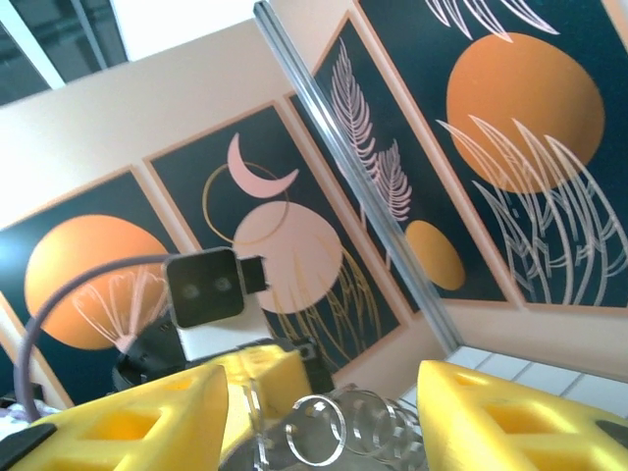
Between pixel x=27, y=43 and pixel x=37, y=132, the one that lies farther from the camera is pixel x=27, y=43.
The camera's distance to pixel x=396, y=426 comes out to 4.9 inches.
The estimated distance from pixel x=355, y=30 to pixel x=27, y=43 is 81.4 inches.
